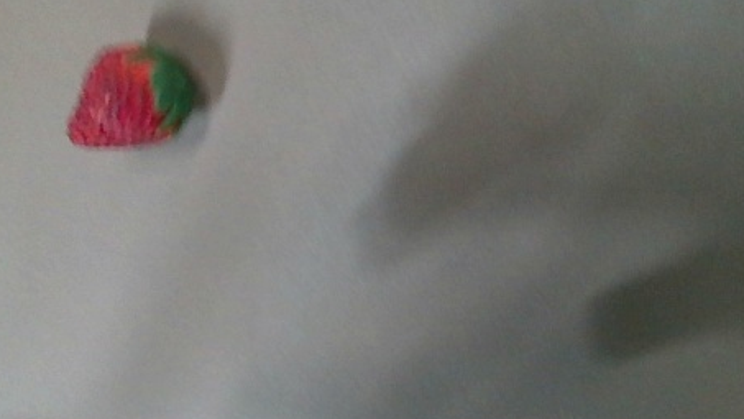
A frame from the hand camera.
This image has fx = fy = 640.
Input: Hey, can you tell me if the bumpy strawberry at pixel (138, 91) is narrower than 0.02 m?
A. Yes B. No
Output: B
Input: For horizontal centring in the photo, must the bumpy strawberry at pixel (138, 91) travel left or right?
A. left B. right
Output: B
